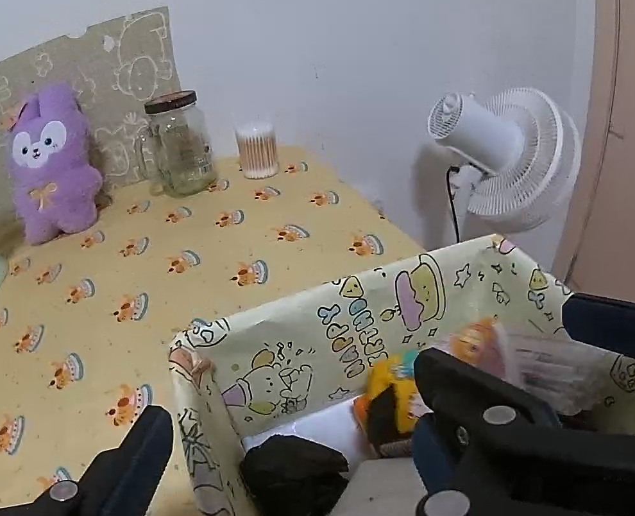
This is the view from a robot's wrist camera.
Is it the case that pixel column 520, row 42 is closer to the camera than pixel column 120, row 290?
nope

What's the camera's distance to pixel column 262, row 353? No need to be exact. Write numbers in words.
seven inches

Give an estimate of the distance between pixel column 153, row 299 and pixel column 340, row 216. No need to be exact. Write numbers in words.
nine inches

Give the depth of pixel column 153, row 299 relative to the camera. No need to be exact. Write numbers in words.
thirteen inches

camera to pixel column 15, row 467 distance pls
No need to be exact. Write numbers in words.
eight inches

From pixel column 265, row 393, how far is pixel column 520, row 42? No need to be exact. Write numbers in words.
thirty-seven inches

